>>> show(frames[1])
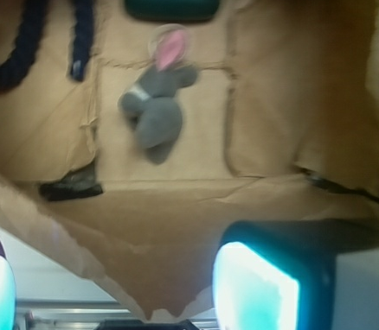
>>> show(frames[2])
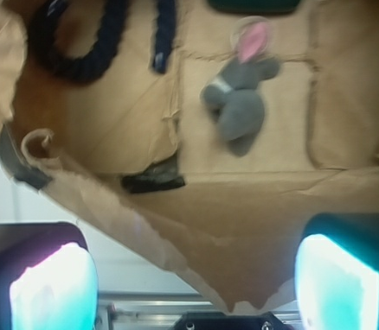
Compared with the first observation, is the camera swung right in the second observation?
no
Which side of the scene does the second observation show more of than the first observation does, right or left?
left
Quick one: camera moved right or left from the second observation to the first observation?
right
